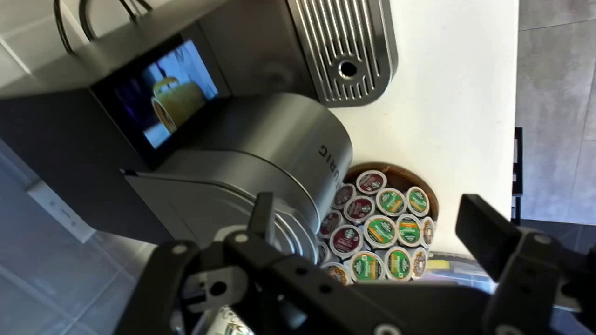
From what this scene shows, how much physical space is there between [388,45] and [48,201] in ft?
1.789

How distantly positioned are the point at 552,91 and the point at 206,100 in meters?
1.276

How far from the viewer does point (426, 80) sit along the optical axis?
468mm

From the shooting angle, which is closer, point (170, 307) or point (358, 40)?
point (170, 307)

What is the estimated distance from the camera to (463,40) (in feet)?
1.371

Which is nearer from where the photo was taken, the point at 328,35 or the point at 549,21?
the point at 328,35

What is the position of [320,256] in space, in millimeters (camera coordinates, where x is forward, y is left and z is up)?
(498, -29, -128)

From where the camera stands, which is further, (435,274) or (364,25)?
(435,274)

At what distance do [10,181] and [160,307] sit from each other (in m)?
0.549

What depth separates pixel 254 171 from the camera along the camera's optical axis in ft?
0.847

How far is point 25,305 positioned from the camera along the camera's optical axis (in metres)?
0.508

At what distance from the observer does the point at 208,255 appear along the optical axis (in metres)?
0.113

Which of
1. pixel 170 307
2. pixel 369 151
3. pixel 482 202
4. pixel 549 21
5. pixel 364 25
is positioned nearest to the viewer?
pixel 170 307

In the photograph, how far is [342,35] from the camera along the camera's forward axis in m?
0.437

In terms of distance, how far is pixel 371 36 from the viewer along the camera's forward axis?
42.3 cm

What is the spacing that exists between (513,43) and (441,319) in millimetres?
426

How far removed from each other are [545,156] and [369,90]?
1.218 metres

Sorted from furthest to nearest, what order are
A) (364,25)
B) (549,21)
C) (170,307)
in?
(549,21), (364,25), (170,307)

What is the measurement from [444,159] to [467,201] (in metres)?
0.424

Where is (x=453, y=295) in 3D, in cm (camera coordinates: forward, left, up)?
(9.1, -4.1, -3.4)

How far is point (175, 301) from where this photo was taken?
86 millimetres

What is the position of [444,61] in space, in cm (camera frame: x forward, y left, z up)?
(44.3, -18.7, 14.0)

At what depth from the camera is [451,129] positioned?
502 mm
